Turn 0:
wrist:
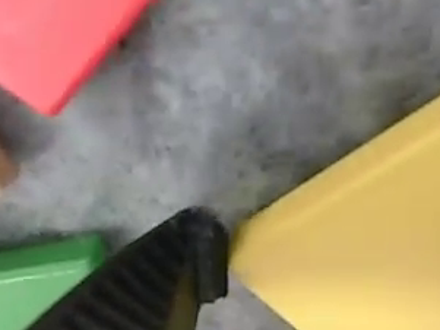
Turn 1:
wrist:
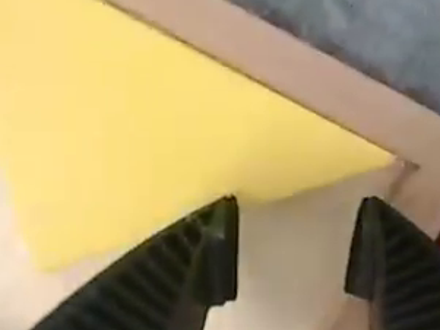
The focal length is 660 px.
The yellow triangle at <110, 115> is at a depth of 4.6 inches.
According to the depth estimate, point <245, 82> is 4.5 inches from the camera.
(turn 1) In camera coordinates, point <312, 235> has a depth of 5.0 inches.
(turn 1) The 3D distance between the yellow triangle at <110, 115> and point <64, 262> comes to 1.1 inches.
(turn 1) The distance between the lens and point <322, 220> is 5.0 inches.
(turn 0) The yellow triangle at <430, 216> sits 4.1 inches from the camera.
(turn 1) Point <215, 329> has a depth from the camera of 5.3 inches.
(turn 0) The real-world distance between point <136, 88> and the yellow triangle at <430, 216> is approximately 2.0 inches.
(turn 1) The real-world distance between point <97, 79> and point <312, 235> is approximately 2.0 inches.
